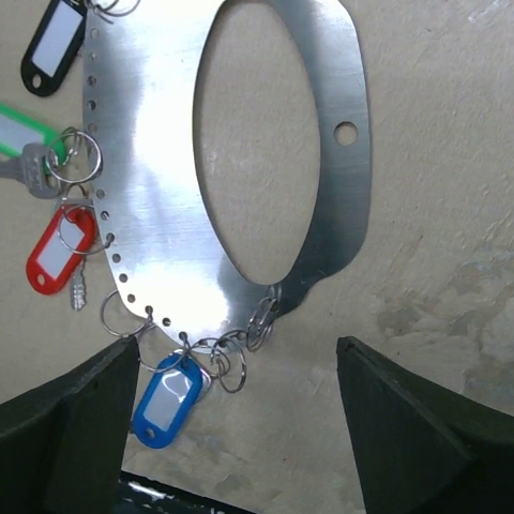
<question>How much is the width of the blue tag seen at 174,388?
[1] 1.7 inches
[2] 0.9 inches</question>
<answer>2</answer>
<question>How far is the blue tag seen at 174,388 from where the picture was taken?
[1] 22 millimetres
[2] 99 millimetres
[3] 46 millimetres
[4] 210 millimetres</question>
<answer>4</answer>
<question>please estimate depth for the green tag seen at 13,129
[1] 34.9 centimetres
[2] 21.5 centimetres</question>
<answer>2</answer>
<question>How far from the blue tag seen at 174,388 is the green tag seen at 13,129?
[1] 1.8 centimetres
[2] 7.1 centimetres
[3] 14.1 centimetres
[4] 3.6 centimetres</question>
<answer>3</answer>
